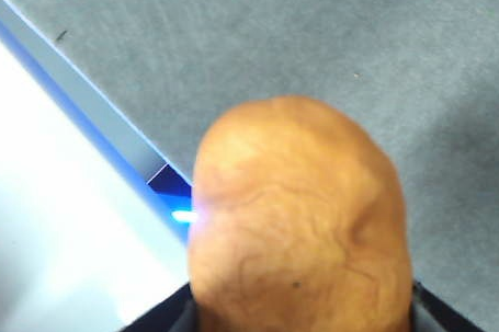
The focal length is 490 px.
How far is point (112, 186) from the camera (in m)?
0.290
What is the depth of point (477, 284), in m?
0.255
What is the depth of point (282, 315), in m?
0.100
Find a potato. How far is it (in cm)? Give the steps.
Pixel: (298, 272)
Edge pixels: (190, 277), (411, 277)
Apparent size = 411 - 190 = 221 px
Real size ≈ 4.9 cm
Depth = focal length · real size / apparent size = 490 · 4.9 / 221 = 10.9 cm
